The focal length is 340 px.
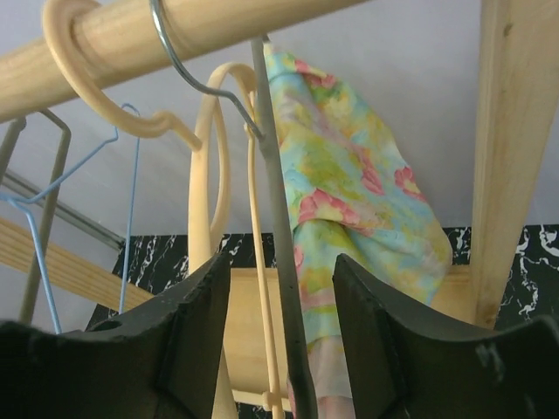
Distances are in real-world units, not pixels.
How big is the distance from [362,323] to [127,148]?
0.599 meters

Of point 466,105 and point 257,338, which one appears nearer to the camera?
point 466,105

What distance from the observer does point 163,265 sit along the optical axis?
863mm

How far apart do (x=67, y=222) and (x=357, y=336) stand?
981 millimetres

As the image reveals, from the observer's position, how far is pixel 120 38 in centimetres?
12.5

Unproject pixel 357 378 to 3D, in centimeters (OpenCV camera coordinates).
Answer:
(2.2, 4.8, 9.9)

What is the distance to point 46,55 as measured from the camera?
0.142m

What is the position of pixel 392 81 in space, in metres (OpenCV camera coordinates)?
(0.124, -0.149, 0.384)

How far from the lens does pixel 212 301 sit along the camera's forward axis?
11.1 cm

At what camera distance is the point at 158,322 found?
7.3 cm

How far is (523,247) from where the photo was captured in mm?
551

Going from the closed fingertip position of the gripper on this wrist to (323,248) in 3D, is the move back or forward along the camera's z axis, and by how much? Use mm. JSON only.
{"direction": "forward", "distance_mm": 49}

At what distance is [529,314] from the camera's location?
499 millimetres

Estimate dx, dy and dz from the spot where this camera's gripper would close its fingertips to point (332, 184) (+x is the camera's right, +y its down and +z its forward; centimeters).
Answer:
(3.5, -3.9, 8.4)

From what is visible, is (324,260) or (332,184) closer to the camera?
(324,260)

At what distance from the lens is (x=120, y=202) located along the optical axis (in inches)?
31.28

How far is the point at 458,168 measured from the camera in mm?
488

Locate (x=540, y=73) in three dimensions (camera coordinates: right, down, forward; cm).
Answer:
(7.4, -4.0, 9.7)

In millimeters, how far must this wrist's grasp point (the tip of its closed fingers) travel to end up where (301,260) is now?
53

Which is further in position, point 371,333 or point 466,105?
point 466,105

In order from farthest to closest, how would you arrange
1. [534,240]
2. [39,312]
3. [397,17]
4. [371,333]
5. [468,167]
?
[39,312], [534,240], [468,167], [397,17], [371,333]

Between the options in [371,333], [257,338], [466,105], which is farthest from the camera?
[257,338]

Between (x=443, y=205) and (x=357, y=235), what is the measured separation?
0.415m

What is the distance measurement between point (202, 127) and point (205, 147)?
15mm

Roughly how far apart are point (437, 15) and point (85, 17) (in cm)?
30.8

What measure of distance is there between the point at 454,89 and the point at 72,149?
0.632m

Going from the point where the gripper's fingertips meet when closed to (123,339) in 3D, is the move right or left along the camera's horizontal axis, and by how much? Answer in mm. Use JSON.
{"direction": "left", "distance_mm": 23}
